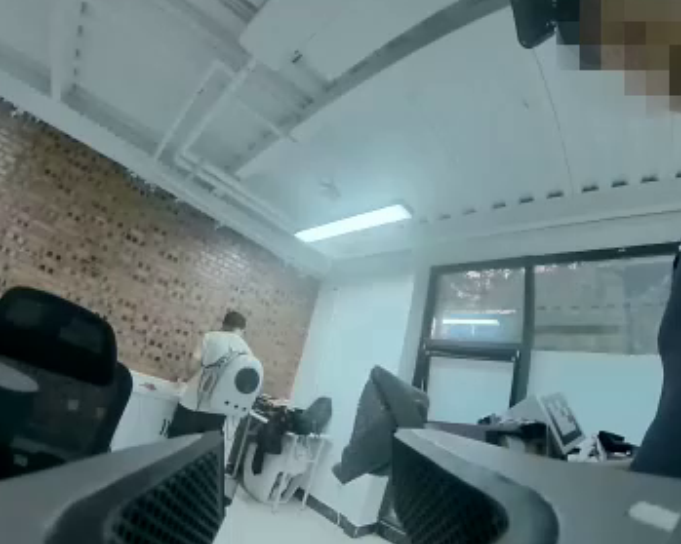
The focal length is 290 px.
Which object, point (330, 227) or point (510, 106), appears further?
point (330, 227)

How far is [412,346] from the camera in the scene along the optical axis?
9.011 ft

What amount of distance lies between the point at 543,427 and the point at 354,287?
321.4cm

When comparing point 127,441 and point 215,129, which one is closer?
point 127,441

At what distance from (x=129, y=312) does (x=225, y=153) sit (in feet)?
5.451

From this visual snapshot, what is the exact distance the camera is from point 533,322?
2327 millimetres

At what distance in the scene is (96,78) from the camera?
1787 mm

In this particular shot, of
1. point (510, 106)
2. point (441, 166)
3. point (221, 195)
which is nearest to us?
point (510, 106)

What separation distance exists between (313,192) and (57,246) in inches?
90.33

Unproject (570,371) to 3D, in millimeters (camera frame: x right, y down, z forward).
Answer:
(1843, 749, 1977)

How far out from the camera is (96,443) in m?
0.553

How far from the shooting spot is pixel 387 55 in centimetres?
146.6

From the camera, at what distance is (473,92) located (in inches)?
61.54

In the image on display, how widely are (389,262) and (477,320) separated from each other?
3.656 ft

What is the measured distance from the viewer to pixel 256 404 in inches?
107.17

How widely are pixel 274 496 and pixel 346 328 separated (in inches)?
72.74

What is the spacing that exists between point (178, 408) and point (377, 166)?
241.9 cm

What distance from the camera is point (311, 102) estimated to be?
1915mm

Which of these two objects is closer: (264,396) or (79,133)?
(79,133)

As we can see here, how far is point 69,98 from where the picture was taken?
1.831 meters

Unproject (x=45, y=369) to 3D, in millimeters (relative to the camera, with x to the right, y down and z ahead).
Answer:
(-697, 222, 484)

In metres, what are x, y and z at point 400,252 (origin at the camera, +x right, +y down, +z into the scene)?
(0.661, -0.216, 3.223)

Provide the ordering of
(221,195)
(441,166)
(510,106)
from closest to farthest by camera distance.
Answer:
1. (510,106)
2. (441,166)
3. (221,195)
